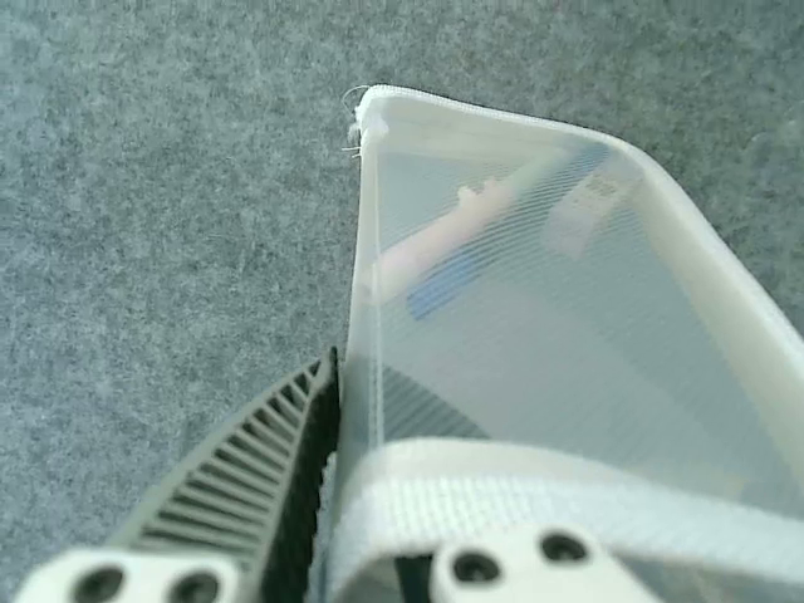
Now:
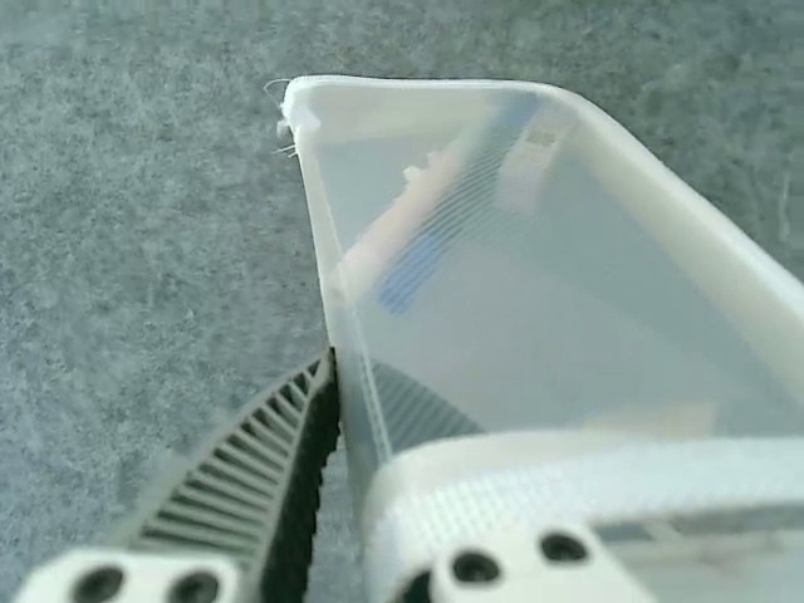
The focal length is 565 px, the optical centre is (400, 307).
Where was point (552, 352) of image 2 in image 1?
[648, 383]
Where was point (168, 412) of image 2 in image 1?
[240, 380]
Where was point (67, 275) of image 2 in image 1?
[162, 229]
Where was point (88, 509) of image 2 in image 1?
[147, 462]
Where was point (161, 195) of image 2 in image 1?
[266, 165]
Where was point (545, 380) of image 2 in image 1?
[639, 409]
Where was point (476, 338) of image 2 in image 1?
[577, 358]
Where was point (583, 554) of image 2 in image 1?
on the gripper
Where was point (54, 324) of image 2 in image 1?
[143, 275]
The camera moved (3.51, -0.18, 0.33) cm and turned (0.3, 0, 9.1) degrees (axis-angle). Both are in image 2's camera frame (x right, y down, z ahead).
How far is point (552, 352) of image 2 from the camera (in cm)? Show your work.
Same point in image 1: (648, 383)
Lens distortion: small
Corrected for the turn = (648, 383) rotated by (-0.3, 0, -9.1) degrees = (657, 346)
Disparity in x = 657 - 552 = 105 px
Pixels from centre = 657 - 400 = 257 px
Depth = (focal length × move right - pixels from centre × move ahead) / disparity = (565 × 3.51 - 257 × 0.33) / 105 = (1983.15 - 84.81) / 105 = 1898.34 / 105 = 18.1 cm
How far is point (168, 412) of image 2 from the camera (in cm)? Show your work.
Same point in image 1: (240, 380)
Lens distortion: small
Corrected for the turn = (240, 380) rotated by (-0.3, 0, -9.1) degrees = (254, 407)
Disparity in x = 254 - 168 = 86 px
Pixels from centre = 254 - 400 = -146 px
Depth = (focal length × move right - pixels from centre × move ahead) / disparity = (565 × 3.51 - (-146) × 0.33) / 86 = (1983.15 - (-48.18)) / 86 = 2031.33 / 86 = 23.6 cm
